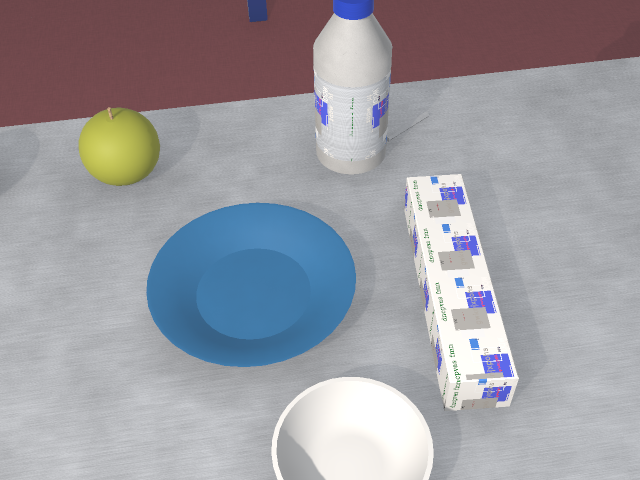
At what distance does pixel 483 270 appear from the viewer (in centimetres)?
52.8

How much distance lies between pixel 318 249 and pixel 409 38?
5.821 ft

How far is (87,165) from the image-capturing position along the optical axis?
0.612 m

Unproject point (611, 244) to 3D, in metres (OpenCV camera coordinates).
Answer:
(0.224, 0.003, 0.589)

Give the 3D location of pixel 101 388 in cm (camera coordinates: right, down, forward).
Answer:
(-14.6, 9.9, 51.3)

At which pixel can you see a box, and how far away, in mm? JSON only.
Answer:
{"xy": [458, 296], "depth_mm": 513}

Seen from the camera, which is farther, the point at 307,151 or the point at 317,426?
the point at 307,151

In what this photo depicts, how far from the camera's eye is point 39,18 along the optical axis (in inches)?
91.80

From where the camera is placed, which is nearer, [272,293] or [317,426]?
[317,426]

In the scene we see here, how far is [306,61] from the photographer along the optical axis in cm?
216.1

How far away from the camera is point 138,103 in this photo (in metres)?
2.049

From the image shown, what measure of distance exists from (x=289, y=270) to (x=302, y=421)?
132 millimetres

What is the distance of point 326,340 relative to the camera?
0.535 m

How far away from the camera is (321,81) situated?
589 mm

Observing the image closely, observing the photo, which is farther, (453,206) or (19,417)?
(453,206)

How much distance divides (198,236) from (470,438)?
0.809 ft

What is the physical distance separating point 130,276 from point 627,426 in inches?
14.22

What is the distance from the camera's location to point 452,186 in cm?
58.3
